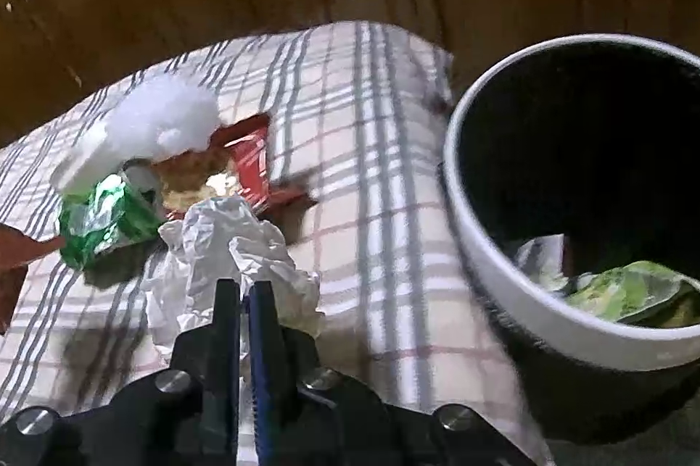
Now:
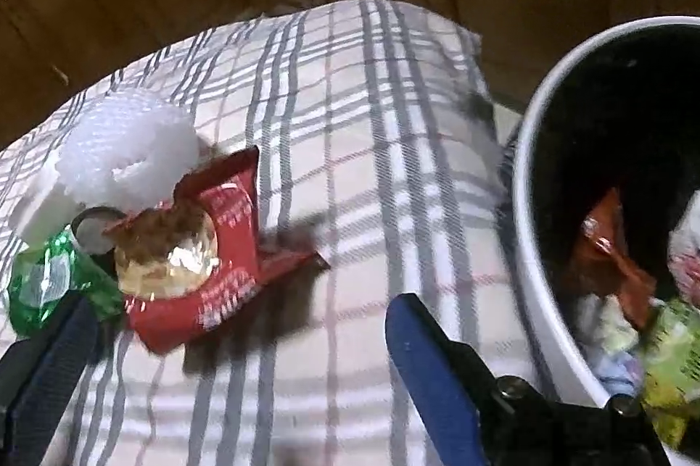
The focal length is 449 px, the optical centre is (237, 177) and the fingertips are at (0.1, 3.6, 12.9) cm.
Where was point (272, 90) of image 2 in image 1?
[280, 86]
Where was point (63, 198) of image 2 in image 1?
[109, 153]
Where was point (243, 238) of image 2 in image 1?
[257, 174]
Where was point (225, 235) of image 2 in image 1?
[244, 172]
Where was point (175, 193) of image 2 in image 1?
[209, 141]
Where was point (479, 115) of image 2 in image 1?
[440, 111]
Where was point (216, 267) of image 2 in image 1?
[237, 192]
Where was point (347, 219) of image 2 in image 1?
[332, 171]
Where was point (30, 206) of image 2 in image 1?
[71, 166]
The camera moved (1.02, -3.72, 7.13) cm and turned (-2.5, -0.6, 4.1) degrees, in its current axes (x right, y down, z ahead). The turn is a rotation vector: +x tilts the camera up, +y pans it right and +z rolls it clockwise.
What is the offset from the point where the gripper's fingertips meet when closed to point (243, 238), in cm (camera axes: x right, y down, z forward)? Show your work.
Same point in image 1: (257, 174)
Lens distortion: small
Corrected for the turn = (257, 174) rotated by (2.5, 0.6, -4.1) degrees = (261, 153)
Disparity in y = 153 - 238 = -85 px
Pixels from centre = 153 - 177 = -24 px
Depth = (focal length * move down - pixels from centre * move ahead) / disparity = (449 * (-3.72) - (-24) * 7.13) / (-85) = (-1670.28 - (-171.12)) / (-85) = -1499.16 / (-85) = 17.6 cm
Right of the camera = (x - centre x) * depth / focal length = (243 - 237) * 17.6 / 449 = 0.2 cm
Down from the camera = (y - centre y) * depth / focal length = (238 - 177) * 17.6 / 449 = 2.4 cm
From the fingertips = (right, down, depth) - fingertips = (0.2, 2.4, 17.6) - (0.1, 3.6, 12.9) = (0.1, -1.2, 4.7) cm
Is that point where the fingertips would close? no
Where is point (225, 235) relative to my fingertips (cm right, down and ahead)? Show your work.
Same point in image 1: (244, 172)
Lens distortion: small
Corrected for the turn = (244, 172) rotated by (2.5, 0.6, -4.1) degrees = (248, 152)
Disparity in y = 152 - 235 = -83 px
Pixels from centre = 152 - 177 = -25 px
Depth = (focal length * move down - pixels from centre * move ahead) / disparity = (449 * (-3.72) - (-25) * 7.13) / (-83) = (-1670.28 - (-178.25)) / (-83) = -1492.03 / (-83) = 18.0 cm
Right of the camera = (x - centre x) * depth / focal length = (225 - 237) * 18.0 / 449 = -0.5 cm
Down from the camera = (y - centre y) * depth / focal length = (235 - 177) * 18.0 / 449 = 2.3 cm
From the fingertips = (right, down, depth) - fingertips = (-0.5, 2.3, 18.0) - (0.1, 3.6, 12.9) = (-0.6, -1.3, 5.1) cm
Is that point where the fingertips would close? no
